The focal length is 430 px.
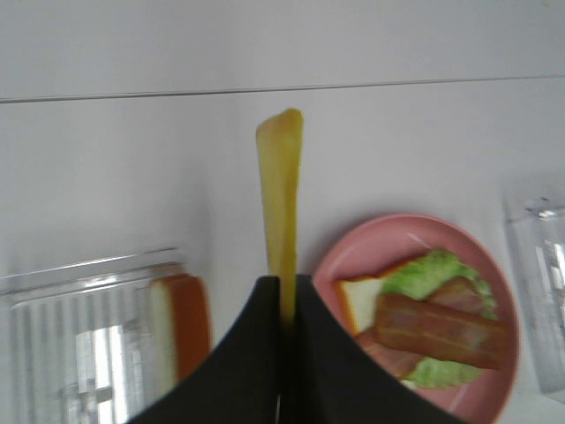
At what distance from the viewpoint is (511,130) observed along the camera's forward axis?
0.48 meters

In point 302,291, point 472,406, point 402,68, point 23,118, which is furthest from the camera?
point 402,68

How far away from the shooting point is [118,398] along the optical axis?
1.099 ft

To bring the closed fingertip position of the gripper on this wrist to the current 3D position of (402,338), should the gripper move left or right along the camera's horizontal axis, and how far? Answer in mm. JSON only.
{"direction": "right", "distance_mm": 101}

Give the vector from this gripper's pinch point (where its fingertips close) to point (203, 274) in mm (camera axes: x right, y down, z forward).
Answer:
(-66, 38, 250)

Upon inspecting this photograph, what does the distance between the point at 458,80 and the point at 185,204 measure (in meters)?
0.33

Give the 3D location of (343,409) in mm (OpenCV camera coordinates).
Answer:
(9, 30, 61)

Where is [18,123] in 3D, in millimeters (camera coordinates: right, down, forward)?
(-215, -57, 360)

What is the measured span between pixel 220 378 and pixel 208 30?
1.303 feet

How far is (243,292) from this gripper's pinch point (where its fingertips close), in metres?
0.26

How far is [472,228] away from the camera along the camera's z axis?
1.465 ft

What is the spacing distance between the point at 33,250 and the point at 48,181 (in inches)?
2.20

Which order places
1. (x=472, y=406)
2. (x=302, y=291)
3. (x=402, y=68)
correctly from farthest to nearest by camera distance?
1. (x=402, y=68)
2. (x=472, y=406)
3. (x=302, y=291)

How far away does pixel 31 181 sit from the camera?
0.35 metres

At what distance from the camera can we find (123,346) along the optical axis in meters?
0.34

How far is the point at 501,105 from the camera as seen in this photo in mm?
486

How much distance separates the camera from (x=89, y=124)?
37.3cm

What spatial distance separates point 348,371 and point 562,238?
493 millimetres

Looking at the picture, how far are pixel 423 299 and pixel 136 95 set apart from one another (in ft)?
1.02

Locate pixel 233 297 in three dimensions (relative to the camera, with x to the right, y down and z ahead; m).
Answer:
(-0.040, 0.089, 0.373)

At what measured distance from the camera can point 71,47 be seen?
0.38 meters

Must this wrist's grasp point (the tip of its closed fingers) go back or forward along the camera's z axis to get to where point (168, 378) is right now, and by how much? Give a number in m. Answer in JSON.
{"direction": "forward", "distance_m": 0.123}

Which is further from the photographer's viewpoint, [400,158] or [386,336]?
[400,158]

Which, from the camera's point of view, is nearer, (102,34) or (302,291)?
(302,291)

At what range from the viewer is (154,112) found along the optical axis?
15.32 inches

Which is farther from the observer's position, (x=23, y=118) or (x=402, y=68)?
(x=402, y=68)

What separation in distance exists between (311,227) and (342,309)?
78 millimetres
